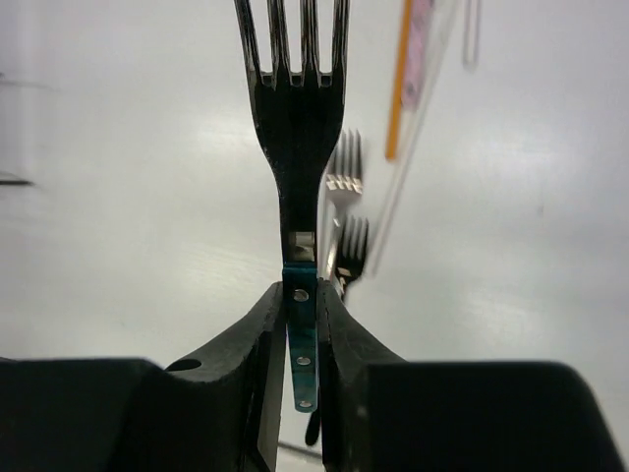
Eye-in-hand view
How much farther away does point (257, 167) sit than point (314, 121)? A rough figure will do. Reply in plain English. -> 22 cm farther.
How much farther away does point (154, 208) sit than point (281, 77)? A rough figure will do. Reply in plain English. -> 26 cm farther.
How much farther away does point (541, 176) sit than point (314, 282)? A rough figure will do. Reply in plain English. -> 14 cm farther.
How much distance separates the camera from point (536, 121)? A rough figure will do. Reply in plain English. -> Approximately 27 cm.
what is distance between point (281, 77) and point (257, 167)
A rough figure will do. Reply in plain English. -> It comes to 23 cm.
